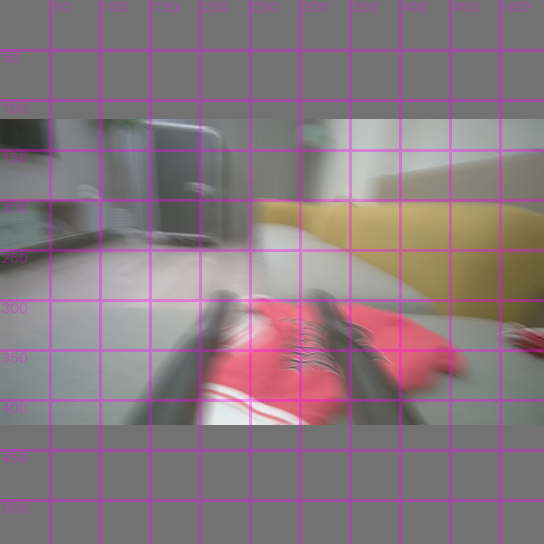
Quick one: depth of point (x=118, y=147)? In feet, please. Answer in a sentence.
From the lens, point (x=118, y=147) is about 8.0ft away.
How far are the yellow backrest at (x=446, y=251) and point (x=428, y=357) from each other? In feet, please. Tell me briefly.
Straight-line distance, the yellow backrest at (x=446, y=251) to point (x=428, y=357): 2.1ft.
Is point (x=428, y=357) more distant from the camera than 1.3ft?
No
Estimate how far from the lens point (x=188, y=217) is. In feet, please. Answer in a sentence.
The distance between the lens and point (x=188, y=217) is 7.8ft.
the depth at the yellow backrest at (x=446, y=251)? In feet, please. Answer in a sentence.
The yellow backrest at (x=446, y=251) lies at roughly 2.4ft from the camera.
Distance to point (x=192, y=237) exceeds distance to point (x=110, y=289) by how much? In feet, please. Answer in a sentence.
Point (x=192, y=237) sits deeper in the scene than point (x=110, y=289), by 3.8ft.
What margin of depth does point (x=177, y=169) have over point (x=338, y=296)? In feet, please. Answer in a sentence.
The distance from the camera to point (x=177, y=169) exceeds that to point (x=338, y=296) by 5.0ft.
